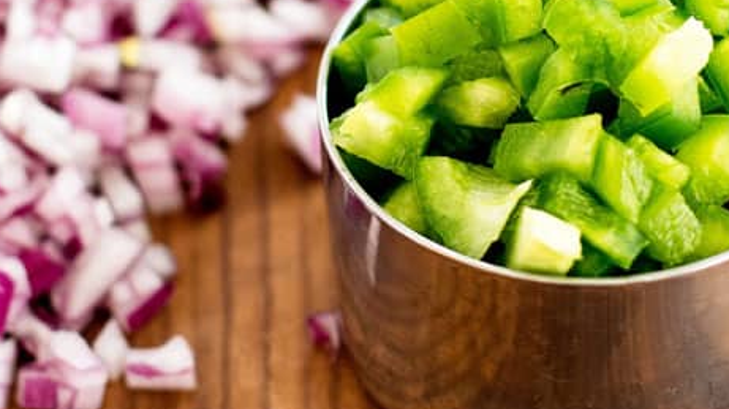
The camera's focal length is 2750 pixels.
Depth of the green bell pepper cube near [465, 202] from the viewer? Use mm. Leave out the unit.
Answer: 339
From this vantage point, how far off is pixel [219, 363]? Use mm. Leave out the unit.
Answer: 381
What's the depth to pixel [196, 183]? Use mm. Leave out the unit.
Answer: 403
